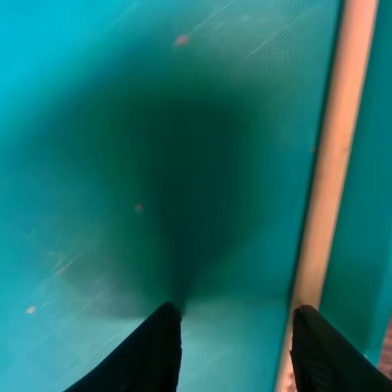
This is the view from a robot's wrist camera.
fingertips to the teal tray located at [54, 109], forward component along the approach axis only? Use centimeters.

roughly 1.5 cm

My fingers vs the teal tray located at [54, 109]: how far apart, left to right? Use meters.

left 0.044 m

